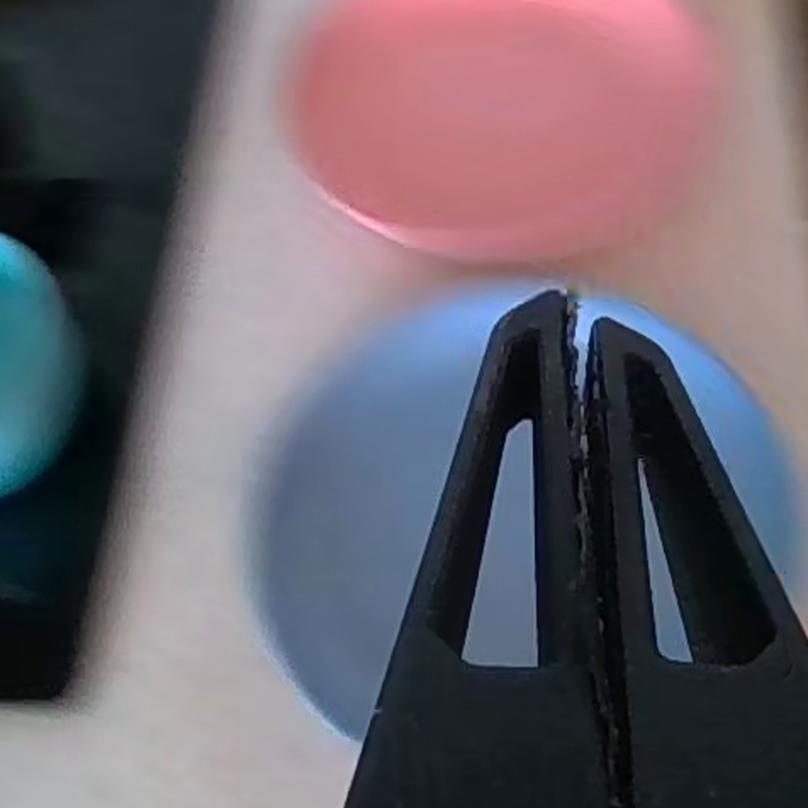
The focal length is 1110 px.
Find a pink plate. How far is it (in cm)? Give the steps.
Position in the image: (506, 61)
Endpoints: (292, 95), (715, 95)
Size in the image = 715 − 292 = 423 px
True size ≈ 20.1 cm
Distance = focal length × true size / size in the image = 1110 × 20.1 / 423 = 52.7 cm
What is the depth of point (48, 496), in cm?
45.0
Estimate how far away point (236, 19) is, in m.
0.602
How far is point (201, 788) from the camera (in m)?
0.385
